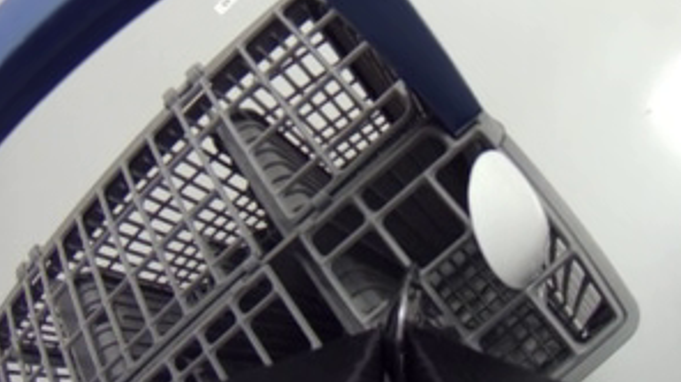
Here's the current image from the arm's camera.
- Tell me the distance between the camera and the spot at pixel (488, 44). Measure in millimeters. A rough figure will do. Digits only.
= 268
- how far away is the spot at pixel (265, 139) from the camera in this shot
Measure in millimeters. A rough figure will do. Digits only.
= 162
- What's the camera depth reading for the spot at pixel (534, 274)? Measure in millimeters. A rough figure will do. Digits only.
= 103
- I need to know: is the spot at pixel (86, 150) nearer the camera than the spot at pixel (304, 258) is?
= No.
